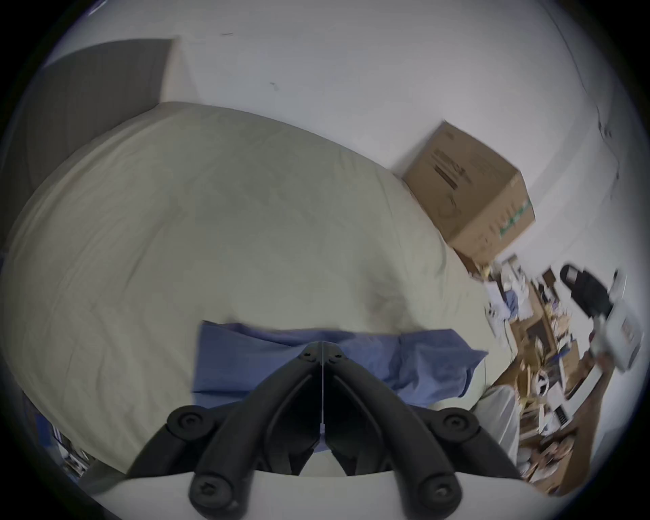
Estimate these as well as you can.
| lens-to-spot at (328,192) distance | 490 millimeters |
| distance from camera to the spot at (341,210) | 461 millimeters |
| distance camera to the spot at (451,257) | 690 millimeters |
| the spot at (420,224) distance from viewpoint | 714 millimeters |
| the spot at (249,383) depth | 159 millimeters |
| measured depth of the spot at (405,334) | 312 millimeters |
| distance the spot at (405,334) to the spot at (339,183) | 457 millimeters |
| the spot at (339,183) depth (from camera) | 561 millimeters |
